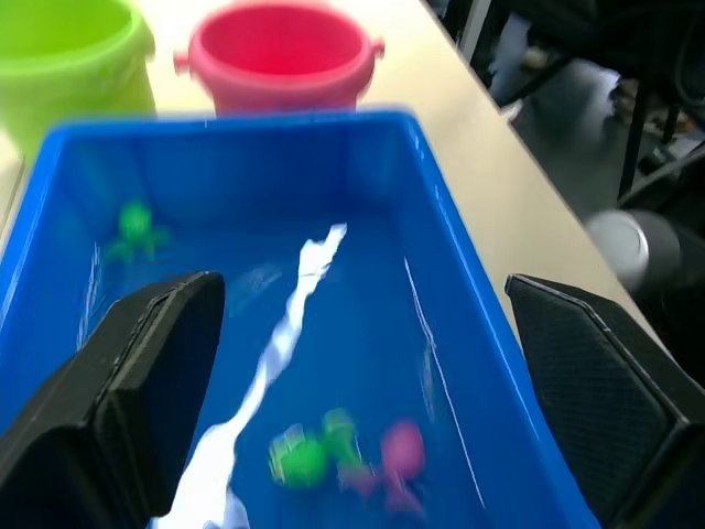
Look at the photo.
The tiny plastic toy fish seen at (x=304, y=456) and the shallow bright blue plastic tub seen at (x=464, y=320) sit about nine centimetres from each other.
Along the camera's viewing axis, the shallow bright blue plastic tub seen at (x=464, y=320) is eighteen centimetres out.
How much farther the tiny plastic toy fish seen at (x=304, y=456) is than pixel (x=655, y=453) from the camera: twelve centimetres.
